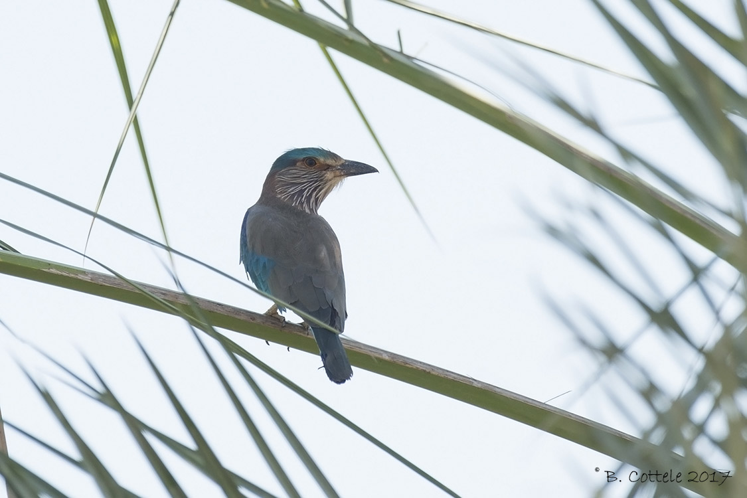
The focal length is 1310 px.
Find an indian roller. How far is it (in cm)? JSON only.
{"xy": [302, 246], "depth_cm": 122.5}
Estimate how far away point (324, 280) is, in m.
1.17
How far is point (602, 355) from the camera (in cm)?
53.3
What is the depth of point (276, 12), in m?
0.66
